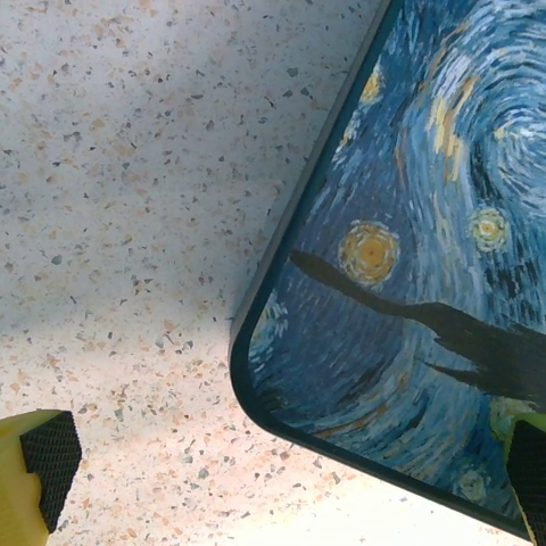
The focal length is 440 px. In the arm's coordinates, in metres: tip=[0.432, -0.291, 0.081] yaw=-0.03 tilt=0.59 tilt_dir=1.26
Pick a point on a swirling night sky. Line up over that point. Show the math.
Swirling night sky: at (480, 196)
Where the gripper would land: (288, 435)
Offset right in the image ≈ 0.040 m
Offset up in the image ≈ 0.050 m
Image right, in the arm's axes = (cos(yaw), sin(yaw)) = (cos(-0.03), sin(-0.03)) = (1.000, -0.030)
Image up, in the arm's axes = (-sin(yaw), cos(yaw)) = (0.030, 1.000)
Move = offset right × image right + offset up × image up = 0.040 × (1.000, -0.030) + 0.050 × (0.030, 1.000) = (0.042, 0.049) m
Target = tip + move = (0.432, -0.291) + (0.042, 0.049) = (0.474, -0.242) m
Length of the move = √(0.042² + 0.049²) = 0.065 m
Already lined up (within 0.02 m)? 0.065 ≥ 0.02, so no
